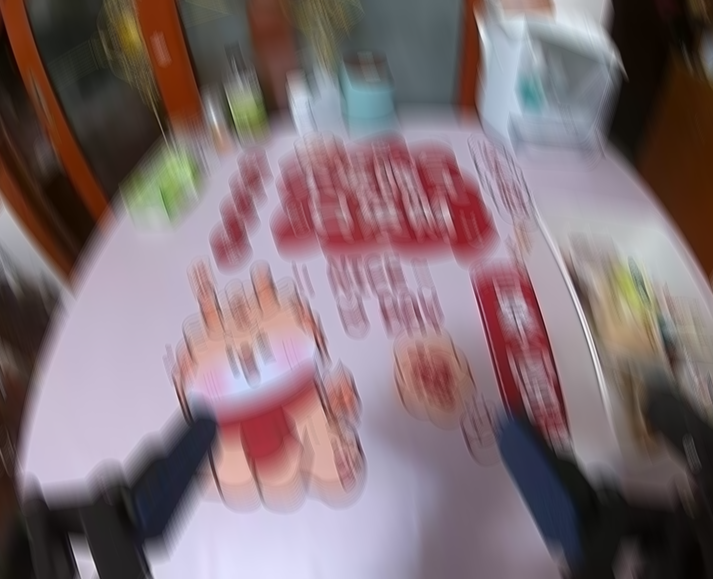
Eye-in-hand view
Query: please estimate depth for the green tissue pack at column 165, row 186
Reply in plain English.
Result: The green tissue pack at column 165, row 186 sits about 0.537 m away.
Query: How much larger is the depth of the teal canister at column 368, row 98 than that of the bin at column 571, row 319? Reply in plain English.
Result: About 0.302 m further away.
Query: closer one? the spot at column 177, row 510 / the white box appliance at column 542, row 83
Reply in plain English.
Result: the spot at column 177, row 510
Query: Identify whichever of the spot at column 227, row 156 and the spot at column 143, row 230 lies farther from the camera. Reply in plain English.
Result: I'd go with the spot at column 227, row 156.
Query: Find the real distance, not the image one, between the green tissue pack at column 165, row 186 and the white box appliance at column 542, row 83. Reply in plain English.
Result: The distance is about 0.720 m.
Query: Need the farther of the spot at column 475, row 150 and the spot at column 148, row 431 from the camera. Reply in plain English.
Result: It would be the spot at column 475, row 150.
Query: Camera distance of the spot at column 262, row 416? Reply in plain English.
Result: Its depth is about 0.324 m.
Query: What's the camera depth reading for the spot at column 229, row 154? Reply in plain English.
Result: Depth: 0.652 m.
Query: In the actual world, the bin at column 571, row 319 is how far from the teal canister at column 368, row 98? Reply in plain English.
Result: Best guess: 0.536 m.
